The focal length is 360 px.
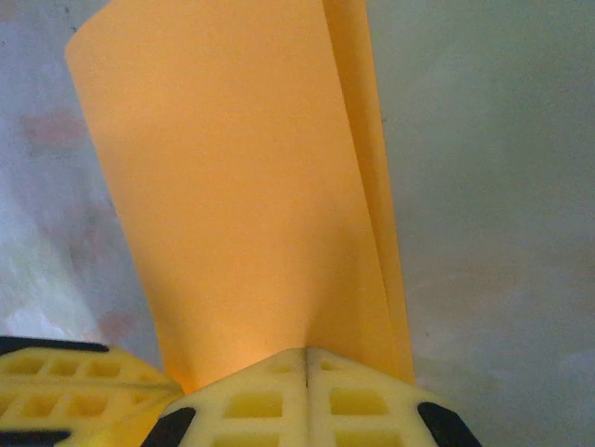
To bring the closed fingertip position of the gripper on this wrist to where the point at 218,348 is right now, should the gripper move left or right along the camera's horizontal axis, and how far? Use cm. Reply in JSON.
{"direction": "left", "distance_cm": 2.9}

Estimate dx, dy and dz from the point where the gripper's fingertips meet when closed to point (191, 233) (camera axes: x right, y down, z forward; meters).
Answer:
(-0.035, -0.034, 0.018)

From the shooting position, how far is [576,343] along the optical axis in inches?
2.28

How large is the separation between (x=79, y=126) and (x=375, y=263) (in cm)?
12.5

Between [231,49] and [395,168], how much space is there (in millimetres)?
48

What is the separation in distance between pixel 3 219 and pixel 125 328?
5.47 inches

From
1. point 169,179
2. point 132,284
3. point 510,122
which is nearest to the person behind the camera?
point 510,122

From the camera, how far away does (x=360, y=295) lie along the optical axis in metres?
0.080

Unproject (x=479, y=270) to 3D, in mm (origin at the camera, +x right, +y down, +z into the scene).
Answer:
(32, 8, 64)

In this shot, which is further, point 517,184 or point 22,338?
point 22,338

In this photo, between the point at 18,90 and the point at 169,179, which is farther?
the point at 18,90

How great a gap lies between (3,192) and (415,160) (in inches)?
9.66

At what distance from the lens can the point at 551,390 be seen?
2.44 inches

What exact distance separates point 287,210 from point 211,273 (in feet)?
0.127

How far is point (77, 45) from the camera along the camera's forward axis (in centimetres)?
12.2

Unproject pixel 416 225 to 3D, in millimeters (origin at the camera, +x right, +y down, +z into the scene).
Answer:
(22, 0, 69)

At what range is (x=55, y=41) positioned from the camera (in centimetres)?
13.1

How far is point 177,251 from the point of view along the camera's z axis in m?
0.118

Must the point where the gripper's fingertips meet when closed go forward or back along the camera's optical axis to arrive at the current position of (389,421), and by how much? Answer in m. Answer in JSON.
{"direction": "back", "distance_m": 0.034}

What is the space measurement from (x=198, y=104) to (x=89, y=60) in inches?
2.17

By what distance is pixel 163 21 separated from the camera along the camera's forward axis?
0.094 m

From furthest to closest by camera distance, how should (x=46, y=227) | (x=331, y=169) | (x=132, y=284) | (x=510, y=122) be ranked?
(x=46, y=227) → (x=132, y=284) → (x=331, y=169) → (x=510, y=122)

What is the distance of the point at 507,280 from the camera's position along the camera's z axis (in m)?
0.062

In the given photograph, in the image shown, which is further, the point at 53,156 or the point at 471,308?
the point at 53,156

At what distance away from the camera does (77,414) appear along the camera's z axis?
0.354 ft

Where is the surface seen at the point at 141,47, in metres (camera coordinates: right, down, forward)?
(-0.045, -0.050, 0.102)

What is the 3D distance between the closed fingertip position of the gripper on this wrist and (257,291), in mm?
24
